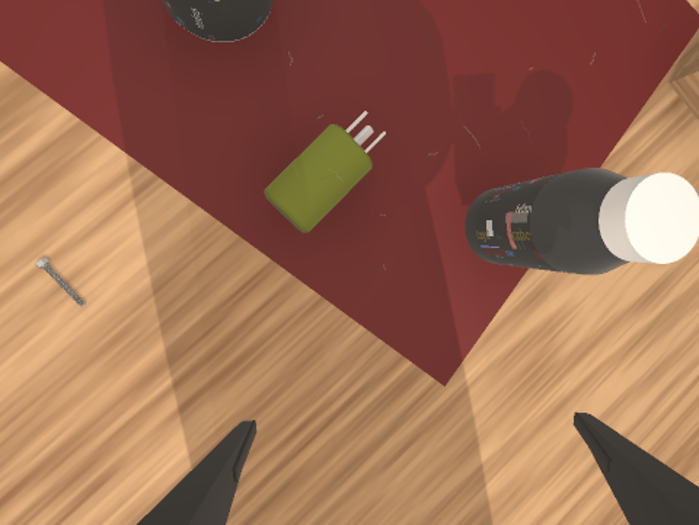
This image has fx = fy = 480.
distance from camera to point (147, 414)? 24.6 cm.
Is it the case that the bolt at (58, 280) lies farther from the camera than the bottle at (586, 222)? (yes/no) Yes.
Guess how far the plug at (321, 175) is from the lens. 21.6 cm.
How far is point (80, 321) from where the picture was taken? 24.0 cm.
